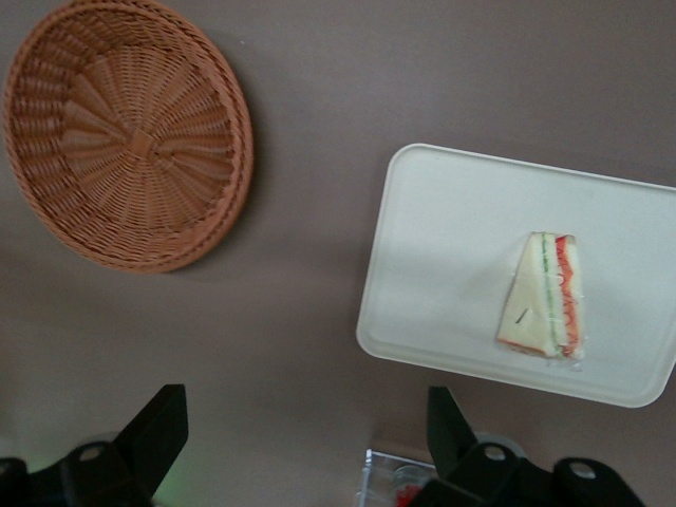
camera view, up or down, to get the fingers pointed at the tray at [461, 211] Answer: up
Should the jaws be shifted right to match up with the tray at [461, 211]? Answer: yep
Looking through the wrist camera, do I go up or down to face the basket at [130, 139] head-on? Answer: up
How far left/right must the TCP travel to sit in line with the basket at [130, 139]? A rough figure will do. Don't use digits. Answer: left twenty-four centimetres
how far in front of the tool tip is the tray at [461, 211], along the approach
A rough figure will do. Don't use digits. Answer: thirty-two centimetres
